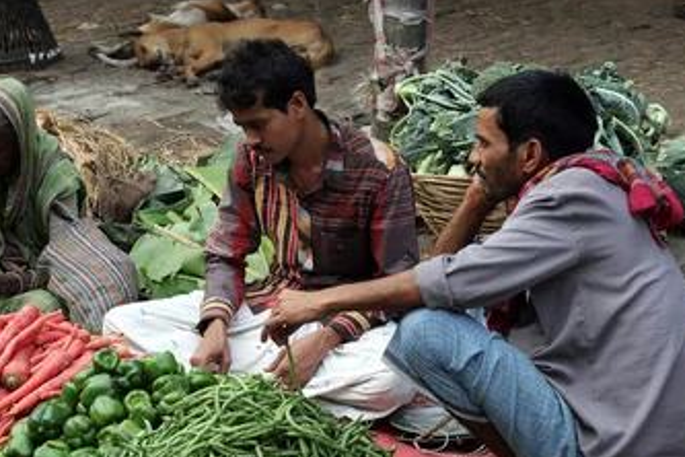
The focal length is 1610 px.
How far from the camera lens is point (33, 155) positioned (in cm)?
549

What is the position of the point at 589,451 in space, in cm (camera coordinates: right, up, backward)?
(59, -53, -385)

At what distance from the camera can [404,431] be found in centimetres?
478

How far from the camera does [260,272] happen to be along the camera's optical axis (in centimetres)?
573

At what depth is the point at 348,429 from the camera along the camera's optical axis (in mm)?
4241

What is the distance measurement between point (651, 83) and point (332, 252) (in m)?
3.85

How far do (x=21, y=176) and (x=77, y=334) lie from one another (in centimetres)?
78

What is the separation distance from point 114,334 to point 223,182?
1427 millimetres

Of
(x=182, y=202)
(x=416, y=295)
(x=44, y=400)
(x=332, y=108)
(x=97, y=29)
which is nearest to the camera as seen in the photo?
(x=416, y=295)

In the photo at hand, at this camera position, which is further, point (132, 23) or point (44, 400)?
point (132, 23)

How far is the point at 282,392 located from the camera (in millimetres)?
4275

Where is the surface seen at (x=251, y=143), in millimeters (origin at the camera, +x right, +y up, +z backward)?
(-255, 241, -4545)

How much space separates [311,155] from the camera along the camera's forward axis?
15.2ft

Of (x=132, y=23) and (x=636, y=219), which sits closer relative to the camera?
(x=636, y=219)

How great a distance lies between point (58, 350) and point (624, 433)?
1.84 m

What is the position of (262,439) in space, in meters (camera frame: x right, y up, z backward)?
(-0.20, -0.54, -4.11)

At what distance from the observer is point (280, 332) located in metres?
4.05

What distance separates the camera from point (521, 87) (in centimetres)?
390

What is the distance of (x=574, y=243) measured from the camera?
3.77 m

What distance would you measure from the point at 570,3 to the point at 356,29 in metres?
1.33

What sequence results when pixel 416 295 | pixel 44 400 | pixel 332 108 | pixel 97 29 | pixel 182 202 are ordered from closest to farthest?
pixel 416 295 → pixel 44 400 → pixel 182 202 → pixel 332 108 → pixel 97 29

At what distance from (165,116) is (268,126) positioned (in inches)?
148
